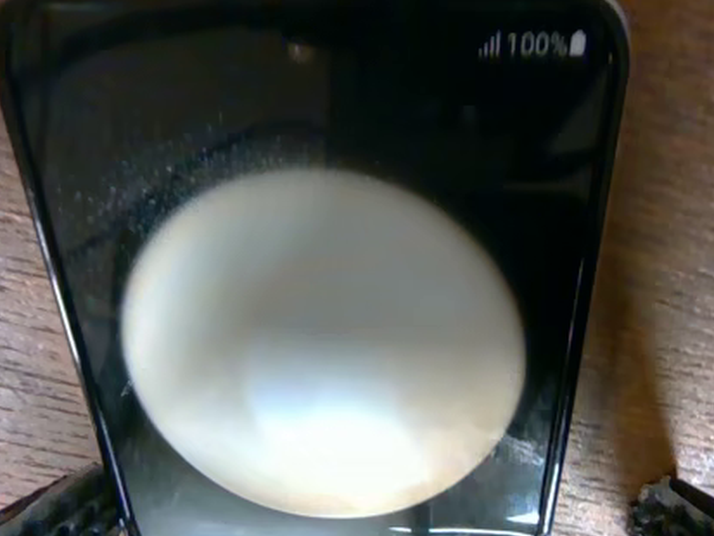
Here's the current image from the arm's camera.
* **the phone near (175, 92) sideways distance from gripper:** left: 0.026 m
